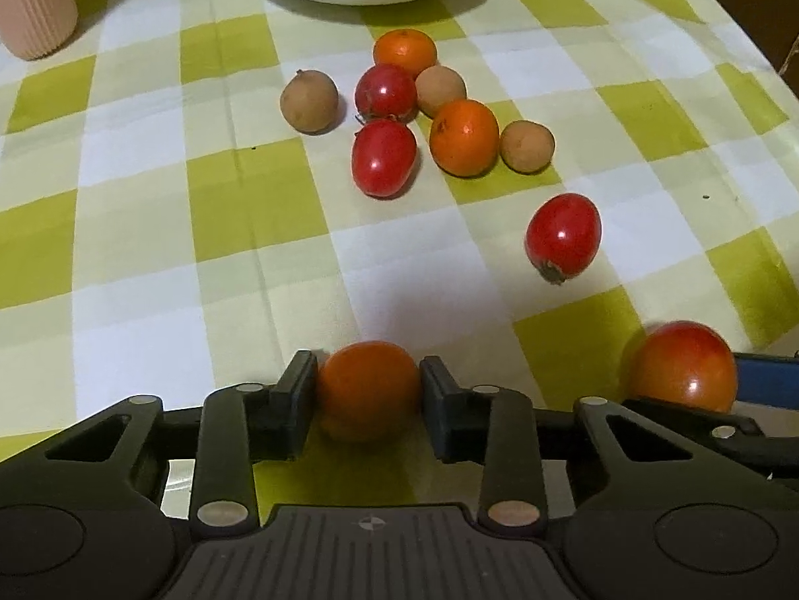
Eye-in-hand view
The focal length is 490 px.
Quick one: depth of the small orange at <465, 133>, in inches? 8.0 in.
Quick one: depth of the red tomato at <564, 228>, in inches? 7.1 in.
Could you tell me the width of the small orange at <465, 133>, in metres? 0.030 m.
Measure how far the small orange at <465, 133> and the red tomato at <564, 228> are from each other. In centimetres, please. 5.9 cm.
